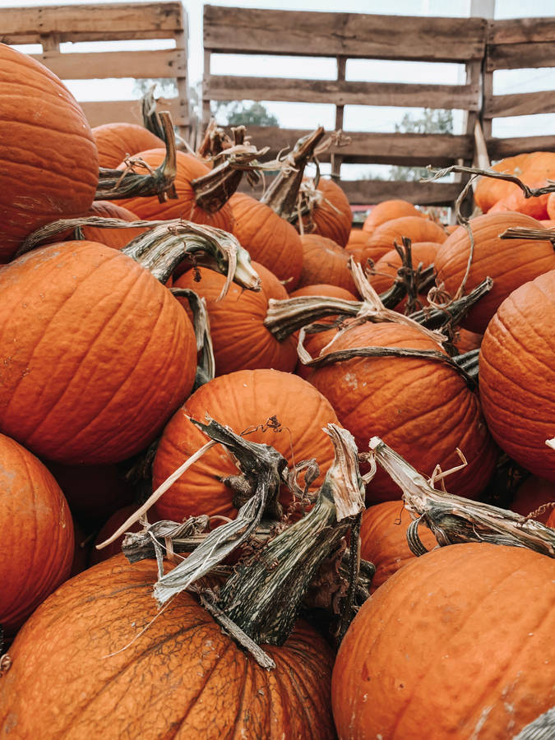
Measured from the camera, the weathered wood plank near [342, 34] is 3.32 m away.
The camera is separated from the dried pumpkin stem near [142, 181] by 1.56 m.
Out of pixel [265, 381] and the wooden crate near [344, 91], the one further from the camera is the wooden crate near [344, 91].
Along the camera's viewing axis, pixel [369, 142] is 3.24 m out.
From the look of it, pixel [150, 27] is 3.11 m from the camera.
